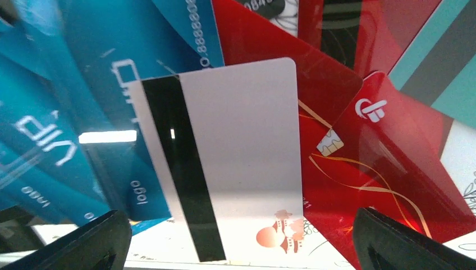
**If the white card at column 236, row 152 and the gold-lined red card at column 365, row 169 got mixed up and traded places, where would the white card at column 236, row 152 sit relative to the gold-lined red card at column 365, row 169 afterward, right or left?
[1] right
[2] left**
[1]

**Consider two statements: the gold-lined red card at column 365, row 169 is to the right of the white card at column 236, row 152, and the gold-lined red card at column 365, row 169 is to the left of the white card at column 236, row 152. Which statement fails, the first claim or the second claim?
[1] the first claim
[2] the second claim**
[2]

